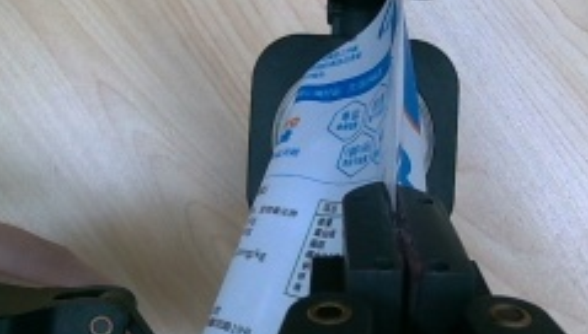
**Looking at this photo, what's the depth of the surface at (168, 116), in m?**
0.277m

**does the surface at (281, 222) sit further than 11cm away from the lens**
yes

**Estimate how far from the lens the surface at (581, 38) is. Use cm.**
26.6cm

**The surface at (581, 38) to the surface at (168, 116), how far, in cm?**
21.3cm

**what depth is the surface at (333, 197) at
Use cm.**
14.4cm

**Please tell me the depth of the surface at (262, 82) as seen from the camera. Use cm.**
19.1cm

